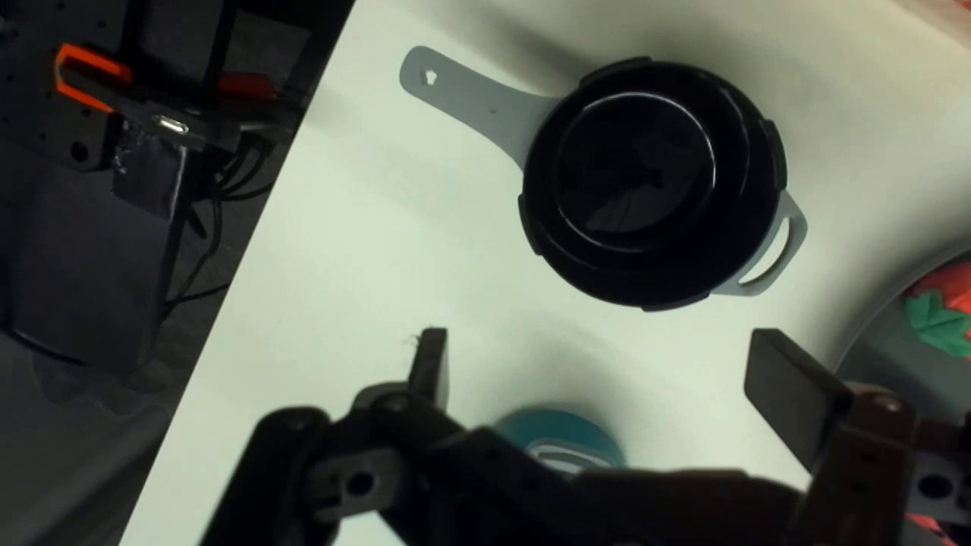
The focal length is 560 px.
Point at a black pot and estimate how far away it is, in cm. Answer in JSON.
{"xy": [655, 202], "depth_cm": 32.9}
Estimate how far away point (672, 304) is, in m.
0.262
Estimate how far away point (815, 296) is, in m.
0.342
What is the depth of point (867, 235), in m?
0.327
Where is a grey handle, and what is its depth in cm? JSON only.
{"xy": [501, 111], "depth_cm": 26.4}
